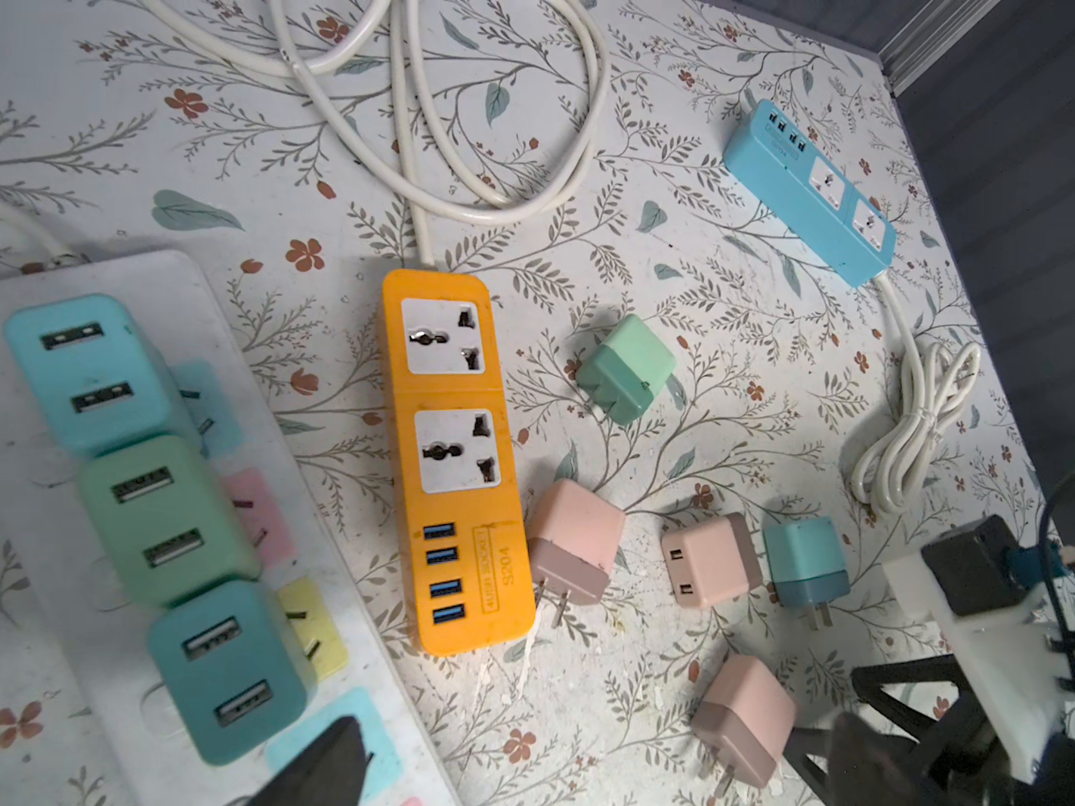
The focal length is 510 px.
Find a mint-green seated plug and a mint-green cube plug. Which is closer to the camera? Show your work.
Mint-green seated plug: pixel (168, 518), depth ≈ 13.7 cm
Mint-green cube plug: pixel (625, 369), depth ≈ 27.8 cm
Comparison: 13.7 < 27.8
Closer: mint-green seated plug
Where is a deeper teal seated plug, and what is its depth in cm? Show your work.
Location: (227, 667)
Opposite edges: (199, 595), (269, 737)
Span in pixels = √((269 − 199)² + (737 − 595)²) = 158 px
Physical span ≈ 4.0 cm
Distance from the camera = focal length × physical span / span in pixels = 510 × 4.0 / 158 = 12.9 cm
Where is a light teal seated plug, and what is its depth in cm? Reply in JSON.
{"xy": [97, 369], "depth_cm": 13.8}
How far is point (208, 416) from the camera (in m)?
0.18
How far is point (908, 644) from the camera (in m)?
0.36
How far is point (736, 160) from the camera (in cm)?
39.7
